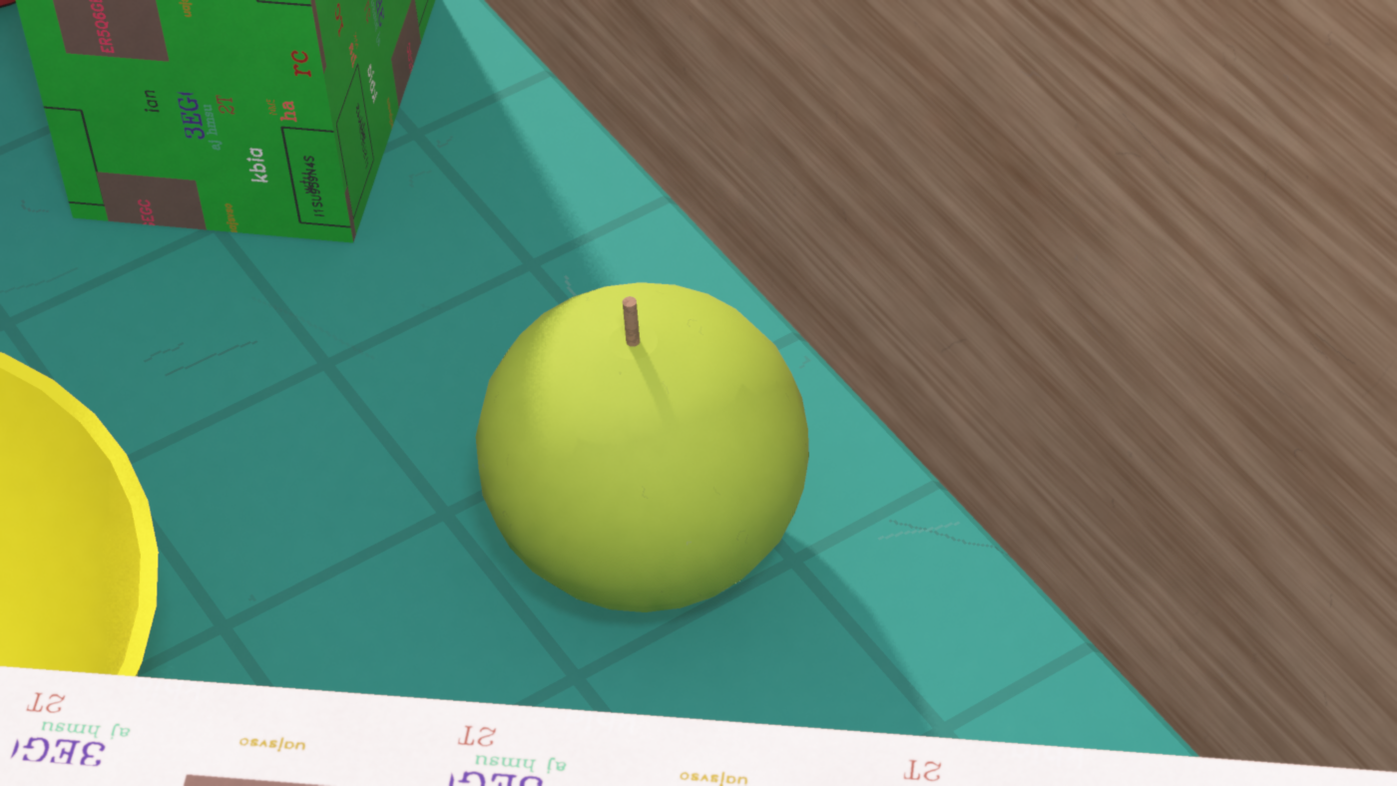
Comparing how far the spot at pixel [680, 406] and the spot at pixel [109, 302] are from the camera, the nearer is the spot at pixel [680, 406].
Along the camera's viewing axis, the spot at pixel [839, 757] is 38.2 centimetres out.
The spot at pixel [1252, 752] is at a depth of 113.5 centimetres.
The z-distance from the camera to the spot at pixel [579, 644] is 61.2 centimetres.
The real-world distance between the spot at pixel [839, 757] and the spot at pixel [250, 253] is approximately 33.0 centimetres.
